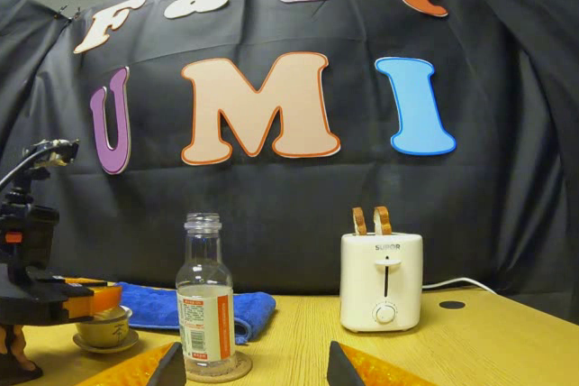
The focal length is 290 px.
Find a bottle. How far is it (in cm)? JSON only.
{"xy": [204, 307], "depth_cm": 28.3}
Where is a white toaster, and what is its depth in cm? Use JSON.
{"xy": [381, 281], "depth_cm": 38.8}
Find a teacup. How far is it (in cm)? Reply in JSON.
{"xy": [104, 331], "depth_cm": 30.1}
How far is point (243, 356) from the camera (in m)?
0.34
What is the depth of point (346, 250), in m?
0.43
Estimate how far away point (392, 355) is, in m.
0.31
